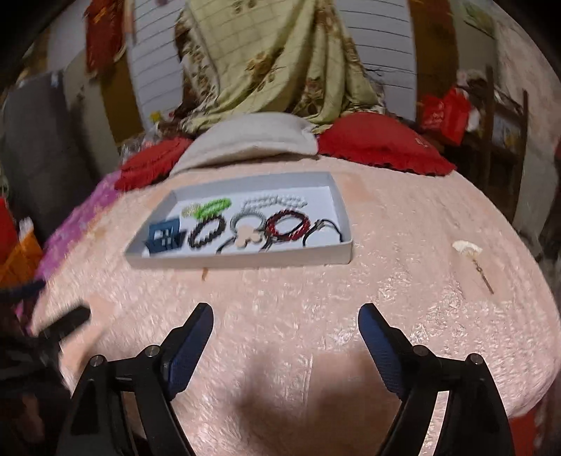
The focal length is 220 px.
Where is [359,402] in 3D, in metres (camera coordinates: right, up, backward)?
(0.063, -0.126, -0.136)

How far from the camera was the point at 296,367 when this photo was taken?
17.0cm

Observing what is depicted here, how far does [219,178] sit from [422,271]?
1.556ft

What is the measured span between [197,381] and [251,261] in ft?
0.488

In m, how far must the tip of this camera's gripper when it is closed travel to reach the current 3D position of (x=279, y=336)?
0.081

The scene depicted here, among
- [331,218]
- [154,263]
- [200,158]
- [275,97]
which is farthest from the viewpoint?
[275,97]

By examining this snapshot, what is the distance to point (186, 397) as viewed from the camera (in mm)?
152

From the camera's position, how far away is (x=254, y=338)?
0.197m

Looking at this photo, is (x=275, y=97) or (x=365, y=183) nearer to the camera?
(x=365, y=183)

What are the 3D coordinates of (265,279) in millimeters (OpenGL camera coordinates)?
(-20, -35, -251)

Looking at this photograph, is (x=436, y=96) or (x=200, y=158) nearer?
(x=200, y=158)

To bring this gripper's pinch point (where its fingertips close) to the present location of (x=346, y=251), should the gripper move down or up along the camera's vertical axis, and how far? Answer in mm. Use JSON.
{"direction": "up", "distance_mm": 34}

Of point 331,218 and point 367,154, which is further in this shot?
point 367,154

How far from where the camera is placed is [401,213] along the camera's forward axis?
1.032ft

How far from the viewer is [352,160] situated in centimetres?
48.6

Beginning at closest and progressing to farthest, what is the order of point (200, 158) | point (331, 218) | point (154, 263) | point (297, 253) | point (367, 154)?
point (297, 253) < point (154, 263) < point (331, 218) < point (367, 154) < point (200, 158)

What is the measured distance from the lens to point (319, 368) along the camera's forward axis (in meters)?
0.166

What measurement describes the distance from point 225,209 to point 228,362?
0.270 meters

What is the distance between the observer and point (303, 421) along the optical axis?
0.132 metres

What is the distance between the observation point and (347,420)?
127mm

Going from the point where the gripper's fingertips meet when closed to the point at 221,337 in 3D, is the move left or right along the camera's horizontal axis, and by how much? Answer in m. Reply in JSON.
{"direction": "left", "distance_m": 0.063}

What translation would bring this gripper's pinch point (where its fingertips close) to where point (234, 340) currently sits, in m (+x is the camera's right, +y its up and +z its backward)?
(-0.048, -0.054, -0.067)

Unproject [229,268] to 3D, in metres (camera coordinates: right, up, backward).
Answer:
(-0.068, -0.024, -0.271)

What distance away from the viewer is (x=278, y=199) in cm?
38.0

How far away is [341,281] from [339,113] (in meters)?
1.021

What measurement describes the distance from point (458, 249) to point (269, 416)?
319 mm

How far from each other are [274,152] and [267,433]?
0.551 metres
